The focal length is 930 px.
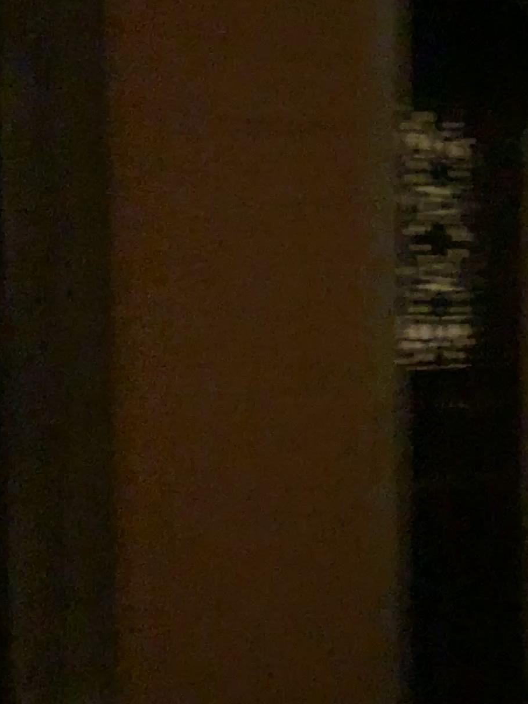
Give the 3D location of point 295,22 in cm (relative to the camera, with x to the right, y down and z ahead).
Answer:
(6, -59, 168)

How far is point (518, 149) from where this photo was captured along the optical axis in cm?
272

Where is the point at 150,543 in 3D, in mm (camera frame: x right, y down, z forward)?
(-173, 293, 1443)

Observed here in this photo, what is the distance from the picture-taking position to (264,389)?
1636 millimetres

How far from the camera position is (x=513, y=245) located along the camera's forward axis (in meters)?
2.72

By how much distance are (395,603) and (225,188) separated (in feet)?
3.11

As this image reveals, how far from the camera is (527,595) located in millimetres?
2806

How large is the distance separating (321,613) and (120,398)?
650 mm

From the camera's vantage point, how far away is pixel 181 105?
1.48m

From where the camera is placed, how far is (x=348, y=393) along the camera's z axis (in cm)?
181

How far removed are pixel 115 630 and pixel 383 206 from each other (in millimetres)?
986

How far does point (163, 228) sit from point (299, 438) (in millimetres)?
480

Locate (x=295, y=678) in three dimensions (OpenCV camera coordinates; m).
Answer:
(0.06, 0.60, 1.71)

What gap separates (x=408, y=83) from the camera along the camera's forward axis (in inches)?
79.4

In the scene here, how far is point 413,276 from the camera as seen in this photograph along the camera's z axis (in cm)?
202

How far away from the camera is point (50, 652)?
1.37 m
